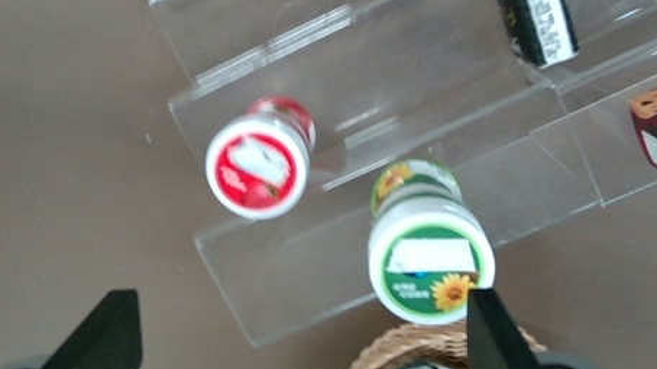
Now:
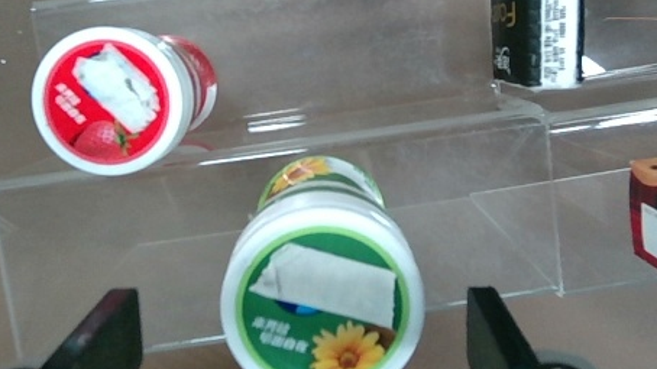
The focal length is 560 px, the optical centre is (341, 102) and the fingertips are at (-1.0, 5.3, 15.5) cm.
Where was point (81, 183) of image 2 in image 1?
[255, 223]
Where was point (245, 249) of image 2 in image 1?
[375, 248]
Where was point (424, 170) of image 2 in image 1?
[478, 147]
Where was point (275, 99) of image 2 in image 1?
[357, 115]
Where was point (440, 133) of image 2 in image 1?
[482, 120]
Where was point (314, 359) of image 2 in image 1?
[435, 299]
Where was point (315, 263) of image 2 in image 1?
[418, 246]
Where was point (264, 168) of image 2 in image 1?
[367, 179]
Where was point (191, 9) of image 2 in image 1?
[277, 73]
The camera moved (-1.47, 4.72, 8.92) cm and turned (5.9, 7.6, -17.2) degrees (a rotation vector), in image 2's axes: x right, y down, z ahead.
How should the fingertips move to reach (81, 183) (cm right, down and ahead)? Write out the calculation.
In image 1: (255, 223)
Lens distortion: small
Without the rotation = (255, 223) rotated by (-5.9, -7.6, 17.2) degrees = (131, 245)
Parallax in y = 245 - 183 = 62 px
Pixels from centre = 245 - 102 = 143 px
Depth = (focal length × move down - pixels from centre × move ahead) / parallax = (560 × 4.72 - 143 × 8.92) / 62 = (2643.2 - 1275.56) / 62 = 1367.64 / 62 = 22.1 cm
Right of the camera = (x - centre x) × depth / focal length = (81 - 341) × 22.1 / 560 = -10.3 cm
Down from the camera = (y - centre y) × depth / focal length = (183 - 102) × 22.1 / 560 = 3.2 cm
Offset = (right, down, depth) - fingertips = (-10.3, 3.2, 22.1) - (-1.0, 5.3, 15.5) = (-9.3, -2.1, 6.6) cm
Is that point where the fingertips would close? no
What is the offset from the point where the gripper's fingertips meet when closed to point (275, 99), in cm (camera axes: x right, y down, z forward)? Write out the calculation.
In image 1: (357, 115)
Lens distortion: small
Without the rotation = (357, 115) rotated by (-5.9, -7.6, 17.2) degrees = (270, 166)
Parallax in y = 166 - 99 = 67 px
Pixels from centre = 166 - 102 = 64 px
Depth = (focal length × move down - pixels from centre × move ahead) / parallax = (560 × 4.72 - 64 × 8.92) / 67 = (2643.2 - 570.88) / 67 = 2072.32 / 67 = 30.9 cm
Right of the camera = (x - centre x) × depth / focal length = (275 - 341) × 30.9 / 560 = -3.6 cm
Down from the camera = (y - centre y) × depth / focal length = (99 - 102) × 30.9 / 560 = -0.2 cm
Offset = (right, down, depth) - fingertips = (-3.6, -0.2, 30.9) - (-1.0, 5.3, 15.5) = (-2.6, -5.5, 15.4) cm
Is that point where the fingertips would close? no
